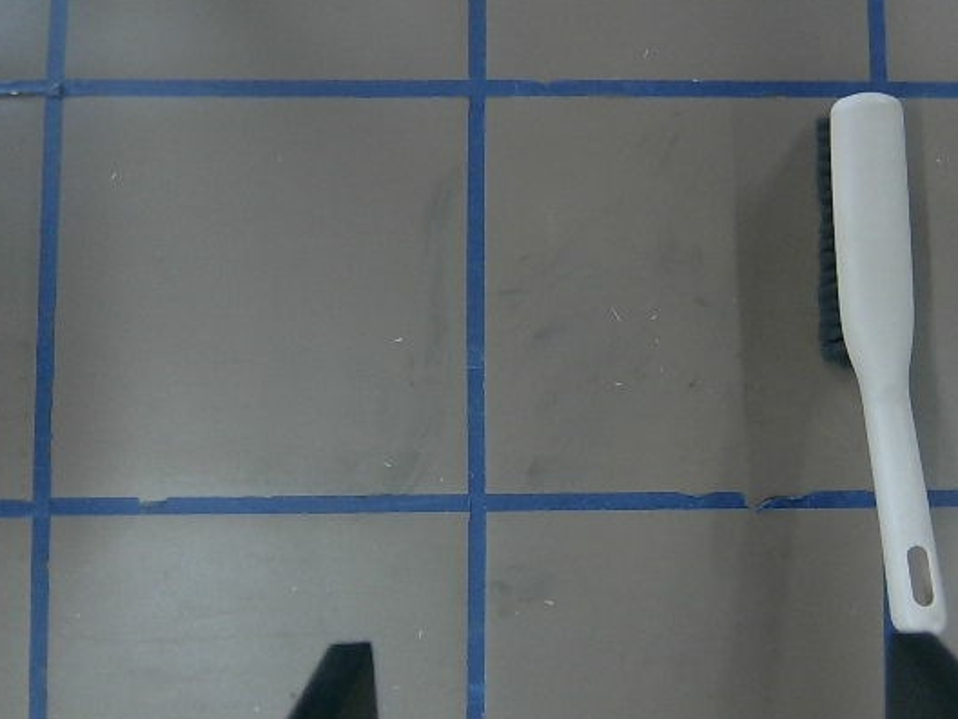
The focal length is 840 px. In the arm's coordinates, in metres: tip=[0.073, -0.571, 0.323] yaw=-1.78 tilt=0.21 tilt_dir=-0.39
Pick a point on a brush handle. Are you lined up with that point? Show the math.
Brush handle: at (868, 128)
Going straight down, the gripper lands at: (568, 514)
Offset right in the picture: about 0.157 m
Offset up in the picture: about 0.200 m
Picture right, in the arm's axes = (cos(yaw), sin(yaw)) = (cos(-1.78), sin(-1.78)) = (-0.208, -0.978)
Picture up, in the arm's axes = (-sin(yaw), cos(yaw)) = (0.978, -0.208)
Move = offset right * picture right + offset up * picture up = 0.157 * (-0.208, -0.978) + 0.200 * (0.978, -0.208) = (0.163, -0.195) m
Target = tip + move = (0.073, -0.571) + (0.163, -0.195) = (0.236, -0.766) m
Length of the move = sqrt(0.163^2 + (-0.195)^2) = 0.254 m
Lined up (within 0.02 m)? 0.254 >= 0.02, so no
